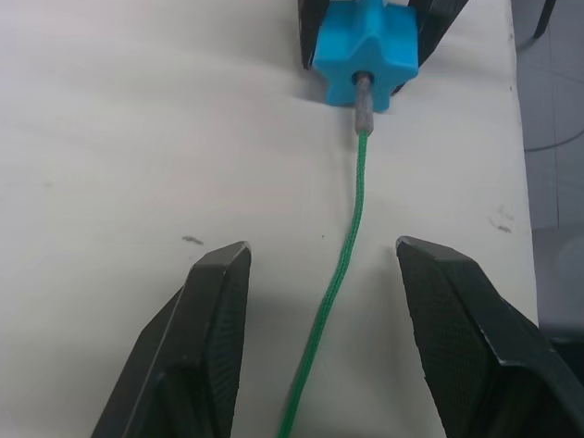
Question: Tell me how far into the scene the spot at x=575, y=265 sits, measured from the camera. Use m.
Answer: 0.265 m

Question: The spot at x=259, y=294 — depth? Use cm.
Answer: 10.0 cm

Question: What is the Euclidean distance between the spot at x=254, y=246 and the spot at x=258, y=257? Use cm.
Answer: 0.4 cm

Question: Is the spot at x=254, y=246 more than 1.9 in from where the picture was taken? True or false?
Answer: true

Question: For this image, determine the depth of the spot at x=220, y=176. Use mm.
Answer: 114 mm

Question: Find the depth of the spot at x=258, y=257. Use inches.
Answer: 4.1 in

